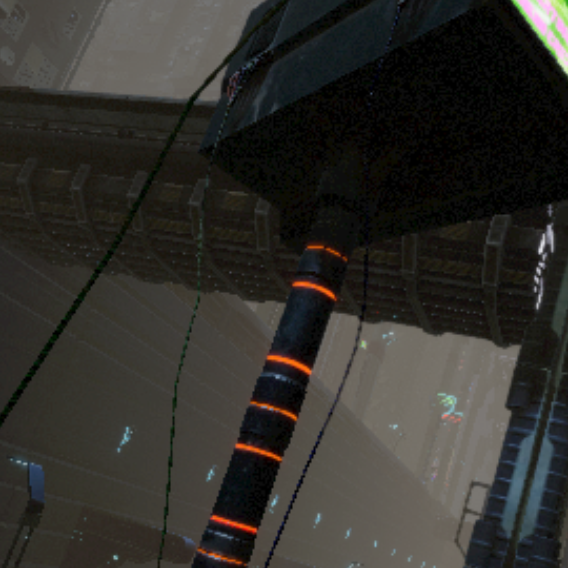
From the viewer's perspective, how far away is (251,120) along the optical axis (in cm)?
461

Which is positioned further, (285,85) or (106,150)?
(106,150)

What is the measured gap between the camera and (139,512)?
21.8 m

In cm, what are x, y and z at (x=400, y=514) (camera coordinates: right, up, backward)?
(910, -1801, -4956)

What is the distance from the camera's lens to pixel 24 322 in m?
17.4

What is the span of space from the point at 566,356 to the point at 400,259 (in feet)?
10.1

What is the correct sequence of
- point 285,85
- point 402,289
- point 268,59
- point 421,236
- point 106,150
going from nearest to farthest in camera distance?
1. point 285,85
2. point 268,59
3. point 421,236
4. point 402,289
5. point 106,150

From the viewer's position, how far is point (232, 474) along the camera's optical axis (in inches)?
137

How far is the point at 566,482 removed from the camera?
853 centimetres

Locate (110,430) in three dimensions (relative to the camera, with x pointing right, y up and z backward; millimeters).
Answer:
(-5090, -4512, -20603)

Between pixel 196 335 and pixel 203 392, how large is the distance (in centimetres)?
218

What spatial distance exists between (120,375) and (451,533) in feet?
158

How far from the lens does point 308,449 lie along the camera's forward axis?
32.7 m

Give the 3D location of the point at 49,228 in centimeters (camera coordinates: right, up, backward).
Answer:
(-463, 96, -1488)

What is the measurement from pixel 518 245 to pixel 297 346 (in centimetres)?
717

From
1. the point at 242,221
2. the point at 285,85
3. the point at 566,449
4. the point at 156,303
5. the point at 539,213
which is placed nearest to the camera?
the point at 285,85

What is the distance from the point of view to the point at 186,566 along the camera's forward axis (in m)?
24.5

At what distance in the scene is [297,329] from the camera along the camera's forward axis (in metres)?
3.74

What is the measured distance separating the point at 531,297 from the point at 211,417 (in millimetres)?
16835

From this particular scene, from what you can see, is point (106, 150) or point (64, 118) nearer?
point (106, 150)

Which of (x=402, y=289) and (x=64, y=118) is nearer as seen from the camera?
(x=402, y=289)

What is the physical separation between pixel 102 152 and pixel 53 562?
11.8 meters

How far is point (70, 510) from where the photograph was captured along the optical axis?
755 inches
